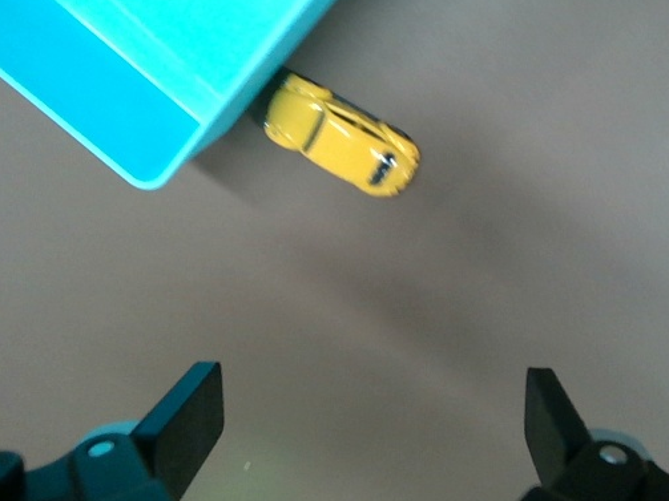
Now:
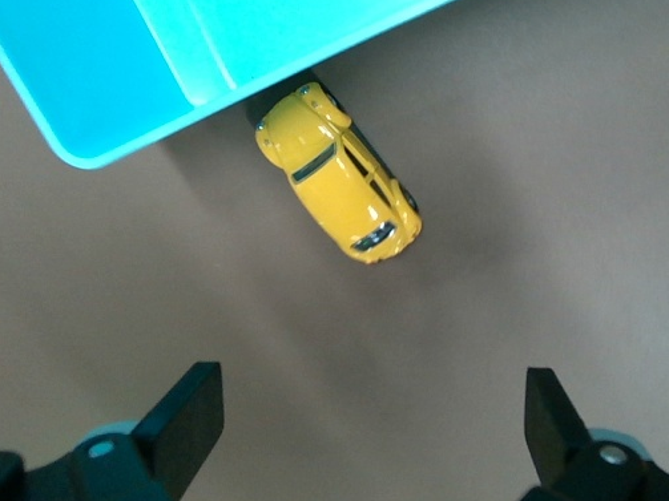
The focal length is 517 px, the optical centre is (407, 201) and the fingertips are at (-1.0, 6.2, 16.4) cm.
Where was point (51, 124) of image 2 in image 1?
[118, 163]
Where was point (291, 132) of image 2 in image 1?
[290, 117]
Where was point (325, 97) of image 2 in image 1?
[302, 81]
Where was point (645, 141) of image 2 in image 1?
[562, 7]
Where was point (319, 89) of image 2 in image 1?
[296, 77]
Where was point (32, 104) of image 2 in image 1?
[97, 150]
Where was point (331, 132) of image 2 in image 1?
[318, 104]
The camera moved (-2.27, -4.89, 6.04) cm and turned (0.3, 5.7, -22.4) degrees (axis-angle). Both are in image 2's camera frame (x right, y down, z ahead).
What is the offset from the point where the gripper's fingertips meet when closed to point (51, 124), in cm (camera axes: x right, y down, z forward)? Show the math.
Same point in image 1: (118, 163)
Lens distortion: small
Without the rotation = (118, 163) rotated by (-0.3, -5.7, 22.4) degrees = (87, 39)
Shift in y = 39 − 124 = -85 px
Pixels from centre = 39 − 201 = -162 px
Depth = (focal length × move down − pixels from centre × move ahead) ÷ shift = (517 × (-4.89) − (-162) × 6.04) ÷ (-85) = (-2528.13 − (-978.48)) ÷ (-85) = -1549.65 ÷ (-85) = 18.2 cm
Right of the camera ≈ -12.7 cm
Down from the camera ≈ -2.7 cm
From the fingertips = (right, down, depth) − fingertips = (-12.7, -2.7, 18.2) − (-1.0, 6.2, 16.4) = (-11.7, -8.9, 1.8) cm
If I closed now, would that point be between the fingertips? no
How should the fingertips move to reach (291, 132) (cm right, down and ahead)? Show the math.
Same point in image 1: (290, 117)
Lens distortion: small
Without the rotation = (290, 117) rotated by (-0.3, -5.7, 22.4) degrees = (278, 69)
Shift in y = 69 − 132 = -63 px
Pixels from centre = 69 − 201 = -132 px
Depth = (focal length × move down − pixels from centre × move ahead) ÷ shift = (517 × (-4.89) − (-132) × 6.04) ÷ (-63) = (-2528.13 − (-797.28)) ÷ (-63) = -1730.85 ÷ (-63) = 27.5 cm
Right of the camera = (x − centre x) × depth ÷ focal length = (291 − 407) × 27.5 ÷ 517 = -6.2 cm
Down from the camera = (y − centre y) × depth ÷ focal length = (132 − 201) × 27.5 ÷ 517 = -3.7 cm
From the fingertips = (right, down, depth) − fingertips = (-6.2, -3.7, 27.5) − (-1.0, 6.2, 16.4) = (-5.2, -9.9, 11.1) cm
If I closed now, would that point be between the fingertips? no
